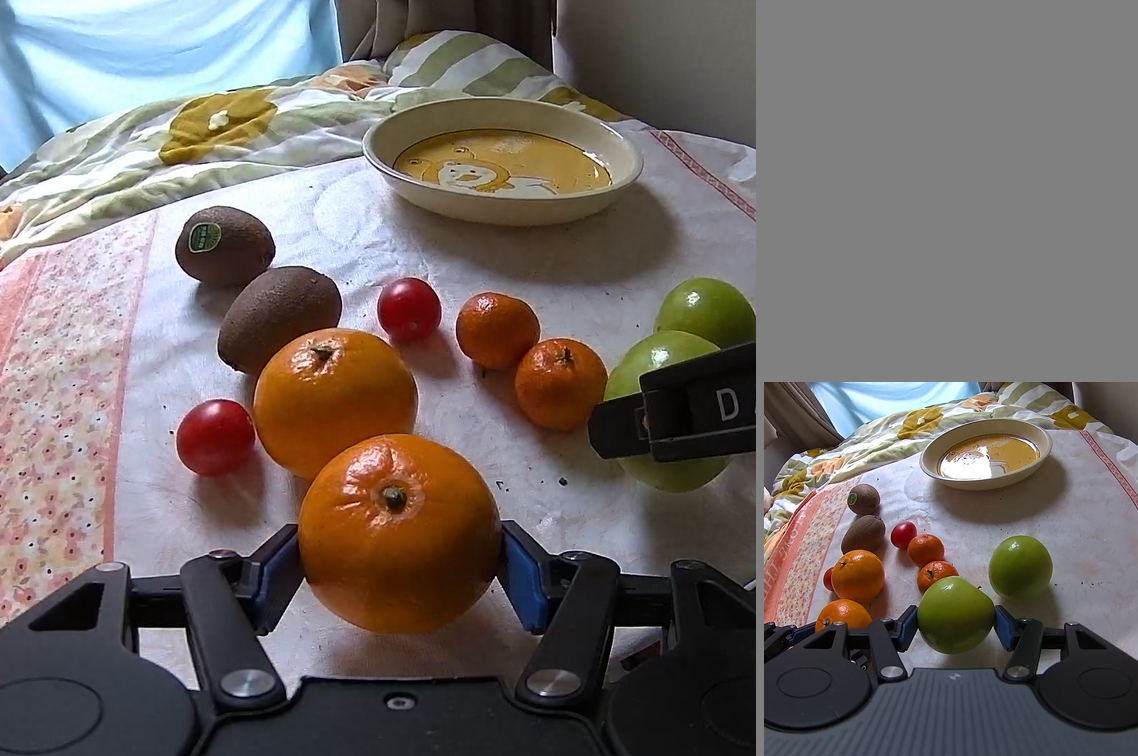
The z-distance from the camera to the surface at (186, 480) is 8.3 inches.
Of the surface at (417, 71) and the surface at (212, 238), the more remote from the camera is the surface at (417, 71).
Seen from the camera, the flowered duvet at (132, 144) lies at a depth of 37.9 inches.
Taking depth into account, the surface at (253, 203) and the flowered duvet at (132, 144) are 32.9 inches apart.
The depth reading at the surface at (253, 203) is 14.6 inches.
